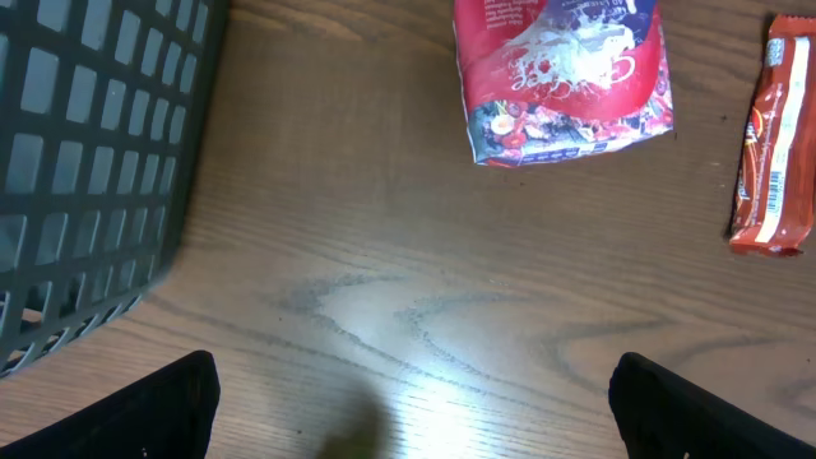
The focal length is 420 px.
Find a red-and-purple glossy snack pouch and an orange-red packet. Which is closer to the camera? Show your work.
Red-and-purple glossy snack pouch: at (565, 68), depth ≈ 26.3 cm
Orange-red packet: at (772, 223), depth ≈ 31.2 cm
Depths: 26.3 < 31.2
Closer to the camera: red-and-purple glossy snack pouch
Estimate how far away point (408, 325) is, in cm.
34.2
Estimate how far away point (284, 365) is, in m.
0.35
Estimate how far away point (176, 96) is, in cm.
28.1
